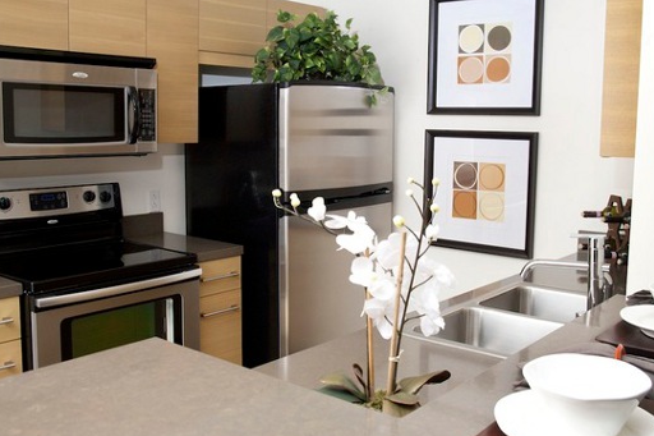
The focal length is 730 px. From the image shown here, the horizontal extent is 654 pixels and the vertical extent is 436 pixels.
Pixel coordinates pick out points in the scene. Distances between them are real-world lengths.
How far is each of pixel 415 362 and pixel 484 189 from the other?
2.01 meters

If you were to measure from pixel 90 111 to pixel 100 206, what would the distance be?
554 mm

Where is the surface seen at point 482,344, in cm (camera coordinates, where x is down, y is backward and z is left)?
(38, -222, -47)

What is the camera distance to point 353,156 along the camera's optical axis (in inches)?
142

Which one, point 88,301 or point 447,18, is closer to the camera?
point 88,301

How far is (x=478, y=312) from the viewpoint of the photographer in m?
2.23

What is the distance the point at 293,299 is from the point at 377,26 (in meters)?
1.58

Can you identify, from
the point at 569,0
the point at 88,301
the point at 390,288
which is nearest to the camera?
the point at 390,288

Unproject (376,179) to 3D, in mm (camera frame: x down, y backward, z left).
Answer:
(-196, -3762, -252)

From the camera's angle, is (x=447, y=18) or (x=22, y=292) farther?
(x=447, y=18)

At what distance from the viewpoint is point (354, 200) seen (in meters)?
3.63

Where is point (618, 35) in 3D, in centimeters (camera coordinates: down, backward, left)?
(-55, -221, -88)

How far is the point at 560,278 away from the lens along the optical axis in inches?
110

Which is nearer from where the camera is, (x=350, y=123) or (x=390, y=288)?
(x=390, y=288)

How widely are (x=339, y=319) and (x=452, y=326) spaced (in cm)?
153

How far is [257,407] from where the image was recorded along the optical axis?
93 centimetres

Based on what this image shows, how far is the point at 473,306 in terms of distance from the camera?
2.26 meters

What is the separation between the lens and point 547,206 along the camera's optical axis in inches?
135

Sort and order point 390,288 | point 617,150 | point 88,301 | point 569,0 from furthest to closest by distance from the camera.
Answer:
1. point 569,0
2. point 88,301
3. point 617,150
4. point 390,288

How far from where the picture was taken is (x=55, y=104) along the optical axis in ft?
9.42

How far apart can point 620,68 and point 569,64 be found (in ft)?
3.71

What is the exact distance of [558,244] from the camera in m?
3.41

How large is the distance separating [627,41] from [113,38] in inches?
78.6
